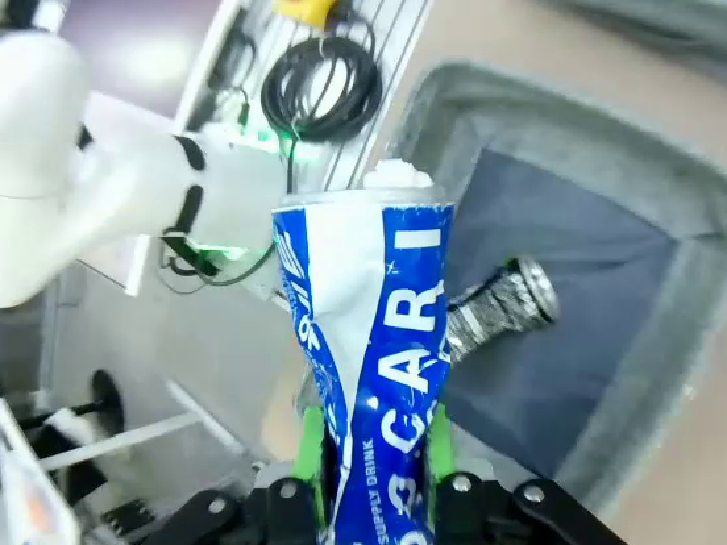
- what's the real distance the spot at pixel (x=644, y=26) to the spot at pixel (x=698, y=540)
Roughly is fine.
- 38 centimeters
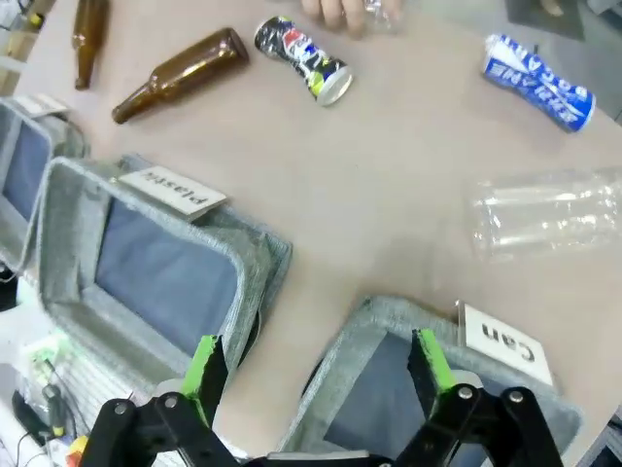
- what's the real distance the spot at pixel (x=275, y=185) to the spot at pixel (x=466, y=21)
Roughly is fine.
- 30 centimeters
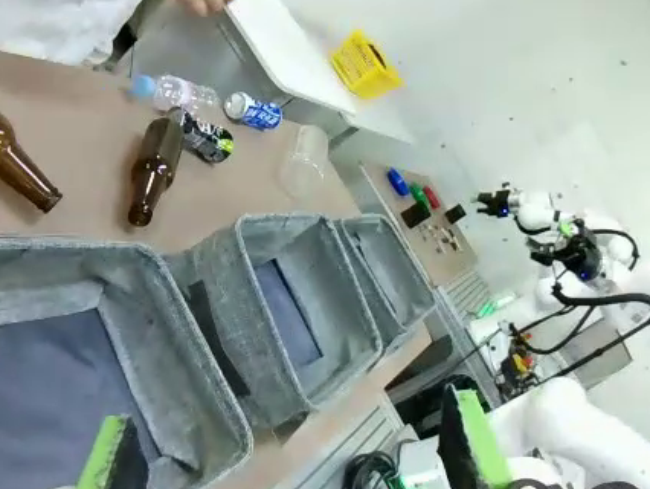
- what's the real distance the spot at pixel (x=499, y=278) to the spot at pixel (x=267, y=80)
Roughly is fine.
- 231 centimeters
